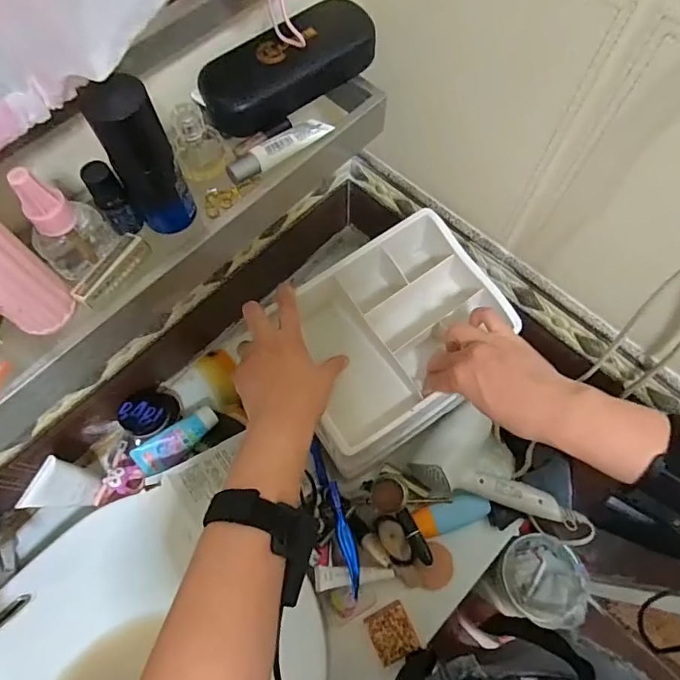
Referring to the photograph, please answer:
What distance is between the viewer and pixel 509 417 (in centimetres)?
39.2

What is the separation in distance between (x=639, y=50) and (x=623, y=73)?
0.02 metres

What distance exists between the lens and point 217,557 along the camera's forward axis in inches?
12.57

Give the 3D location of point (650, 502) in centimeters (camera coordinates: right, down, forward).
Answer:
(22.2, 11.6, 34.5)

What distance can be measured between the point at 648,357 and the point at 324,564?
455 millimetres

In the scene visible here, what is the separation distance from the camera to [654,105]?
1.186 feet

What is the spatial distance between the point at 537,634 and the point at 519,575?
33.04 inches

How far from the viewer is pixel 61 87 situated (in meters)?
0.28

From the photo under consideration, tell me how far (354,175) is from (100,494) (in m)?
0.56

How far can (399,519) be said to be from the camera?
63.5 cm

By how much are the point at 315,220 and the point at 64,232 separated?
48.2 cm

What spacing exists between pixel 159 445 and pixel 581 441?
523 millimetres

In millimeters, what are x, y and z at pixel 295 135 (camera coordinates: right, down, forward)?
(-37, -170, 402)

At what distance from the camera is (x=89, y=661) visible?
0.63m

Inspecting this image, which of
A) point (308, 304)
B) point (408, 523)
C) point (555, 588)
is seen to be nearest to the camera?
point (308, 304)

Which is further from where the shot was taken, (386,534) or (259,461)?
(386,534)

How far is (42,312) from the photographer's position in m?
0.33

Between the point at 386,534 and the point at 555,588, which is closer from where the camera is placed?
the point at 386,534

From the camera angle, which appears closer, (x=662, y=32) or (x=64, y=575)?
(x=662, y=32)

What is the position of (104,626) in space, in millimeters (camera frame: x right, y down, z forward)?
(-312, 378, 636)

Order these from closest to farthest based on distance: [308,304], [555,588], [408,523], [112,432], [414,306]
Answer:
[308,304] < [414,306] < [408,523] < [112,432] < [555,588]

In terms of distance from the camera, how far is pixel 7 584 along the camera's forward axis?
1.911 feet

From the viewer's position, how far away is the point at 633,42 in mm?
338
